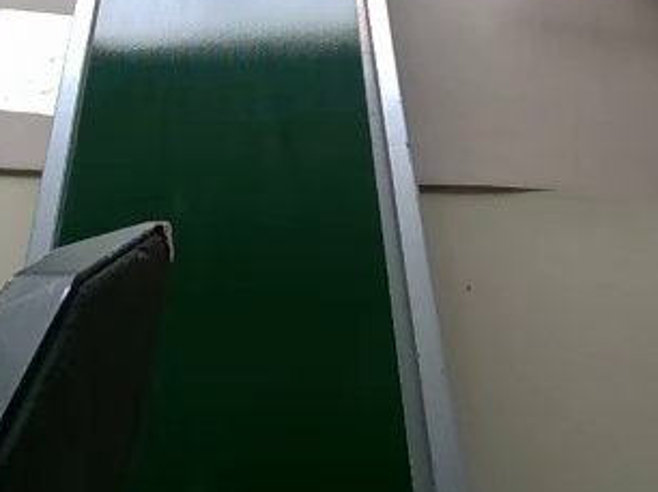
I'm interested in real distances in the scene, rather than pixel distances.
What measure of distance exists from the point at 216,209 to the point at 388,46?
0.232 ft

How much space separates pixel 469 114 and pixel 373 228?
0.409 ft

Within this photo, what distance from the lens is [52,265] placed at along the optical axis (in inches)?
3.35

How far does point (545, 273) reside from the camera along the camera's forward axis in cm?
26.0

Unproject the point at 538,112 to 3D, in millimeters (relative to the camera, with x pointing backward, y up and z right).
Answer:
(-304, 49, 77)

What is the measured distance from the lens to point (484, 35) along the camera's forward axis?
0.336m

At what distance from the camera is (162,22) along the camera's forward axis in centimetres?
25.5

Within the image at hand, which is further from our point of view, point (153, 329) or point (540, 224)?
point (540, 224)

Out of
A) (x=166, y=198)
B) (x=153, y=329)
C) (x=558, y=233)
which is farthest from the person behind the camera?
(x=558, y=233)

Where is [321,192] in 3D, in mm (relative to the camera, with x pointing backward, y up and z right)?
(-208, 13, -2)

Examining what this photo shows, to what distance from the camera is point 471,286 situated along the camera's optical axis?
262mm

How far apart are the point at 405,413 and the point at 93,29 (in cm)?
15.7

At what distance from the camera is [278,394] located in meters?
0.176

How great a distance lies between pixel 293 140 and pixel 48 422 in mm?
157

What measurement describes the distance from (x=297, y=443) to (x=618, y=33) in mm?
233

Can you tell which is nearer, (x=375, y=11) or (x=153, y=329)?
(x=153, y=329)

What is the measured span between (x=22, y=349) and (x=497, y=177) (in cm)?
23.4

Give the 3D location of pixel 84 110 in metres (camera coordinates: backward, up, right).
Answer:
(-0.233, 0.037, -0.066)

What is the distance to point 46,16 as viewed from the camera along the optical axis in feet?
1.202

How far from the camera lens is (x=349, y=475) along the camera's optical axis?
6.45 inches

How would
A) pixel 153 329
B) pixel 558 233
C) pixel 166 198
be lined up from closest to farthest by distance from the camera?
pixel 153 329 → pixel 166 198 → pixel 558 233

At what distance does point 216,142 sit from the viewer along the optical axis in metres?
0.222
